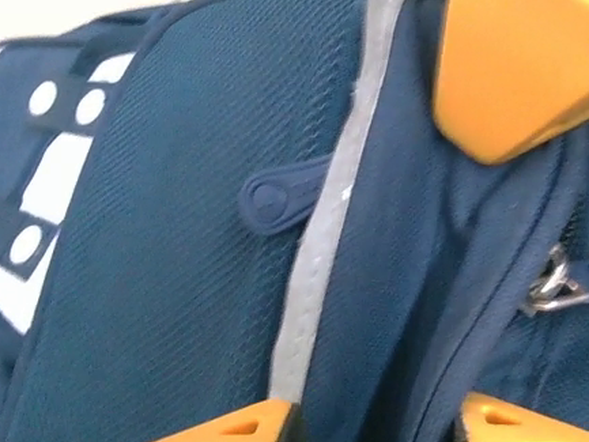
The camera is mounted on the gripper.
In the wrist view, how should the gripper be shifted to sit in line with the bag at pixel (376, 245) (mm)?
Answer:
That's 2 mm right and 26 mm up.
Question for the scene: gripper goes 30 mm ahead in its facing direction — is the bag still beyond it? Reply YES or NO.
Answer:
NO
